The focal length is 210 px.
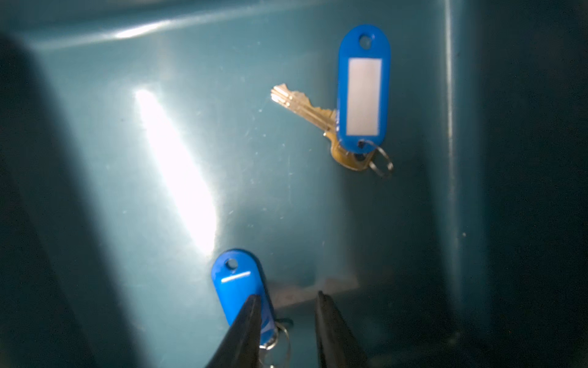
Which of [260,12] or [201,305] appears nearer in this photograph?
[260,12]

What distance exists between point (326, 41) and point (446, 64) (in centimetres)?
5.7

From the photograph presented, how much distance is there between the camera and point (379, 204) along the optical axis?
10.0 centimetres

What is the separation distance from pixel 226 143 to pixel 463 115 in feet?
0.355

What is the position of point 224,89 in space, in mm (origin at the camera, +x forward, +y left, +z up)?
(84, 26, 36)

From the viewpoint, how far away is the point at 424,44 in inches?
3.55

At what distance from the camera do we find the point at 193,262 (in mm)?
96

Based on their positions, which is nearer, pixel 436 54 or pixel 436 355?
pixel 436 54

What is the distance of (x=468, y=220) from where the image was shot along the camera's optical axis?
101mm

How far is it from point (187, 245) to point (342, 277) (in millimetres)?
77

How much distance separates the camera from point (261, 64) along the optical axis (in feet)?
0.275

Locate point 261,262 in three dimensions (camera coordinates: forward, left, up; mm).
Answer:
(99, 13, -34)

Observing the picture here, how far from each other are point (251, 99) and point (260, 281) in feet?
0.255

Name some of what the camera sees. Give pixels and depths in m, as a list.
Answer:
- blue oblong plastic tag (363, 95): 0.088 m

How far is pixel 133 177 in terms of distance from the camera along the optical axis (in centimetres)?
8.6

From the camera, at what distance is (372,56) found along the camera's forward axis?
86 millimetres

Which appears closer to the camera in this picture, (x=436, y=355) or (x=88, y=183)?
(x=88, y=183)

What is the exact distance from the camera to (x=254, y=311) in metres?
0.083
